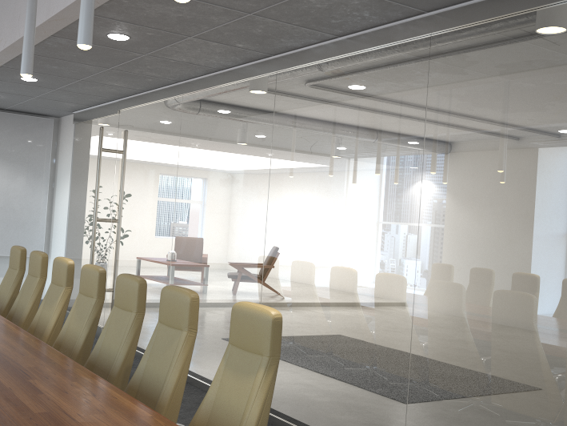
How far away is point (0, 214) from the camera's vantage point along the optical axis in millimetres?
11936

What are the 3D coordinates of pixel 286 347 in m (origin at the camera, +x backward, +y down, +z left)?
(-6.54, 1.23, -0.03)

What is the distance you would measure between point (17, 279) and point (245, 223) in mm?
2664

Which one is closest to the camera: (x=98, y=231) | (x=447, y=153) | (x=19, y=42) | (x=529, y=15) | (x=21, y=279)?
(x=529, y=15)

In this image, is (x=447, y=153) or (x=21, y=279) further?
(x=21, y=279)

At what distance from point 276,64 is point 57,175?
22.5 feet

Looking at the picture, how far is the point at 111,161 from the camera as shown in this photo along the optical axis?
10345 mm

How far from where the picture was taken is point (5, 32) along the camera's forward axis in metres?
7.25

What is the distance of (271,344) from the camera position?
3828mm

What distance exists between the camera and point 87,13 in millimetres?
3263

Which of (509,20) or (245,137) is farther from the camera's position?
(245,137)

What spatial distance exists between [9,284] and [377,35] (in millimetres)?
4849

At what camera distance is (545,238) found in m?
4.46

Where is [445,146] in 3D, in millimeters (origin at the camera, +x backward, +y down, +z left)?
(-5151, -473, -1158)

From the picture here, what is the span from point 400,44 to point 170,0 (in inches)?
71.3

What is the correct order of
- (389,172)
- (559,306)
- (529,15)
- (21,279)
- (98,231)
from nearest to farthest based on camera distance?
(559,306), (529,15), (389,172), (21,279), (98,231)

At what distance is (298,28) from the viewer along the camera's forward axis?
593 cm

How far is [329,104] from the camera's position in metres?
6.26

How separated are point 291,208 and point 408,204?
1483 millimetres

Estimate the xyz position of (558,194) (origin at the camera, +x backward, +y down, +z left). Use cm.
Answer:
(-441, -11, -166)

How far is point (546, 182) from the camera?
4.48 metres

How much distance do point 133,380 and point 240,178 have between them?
123 inches

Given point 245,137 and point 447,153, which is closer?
point 447,153
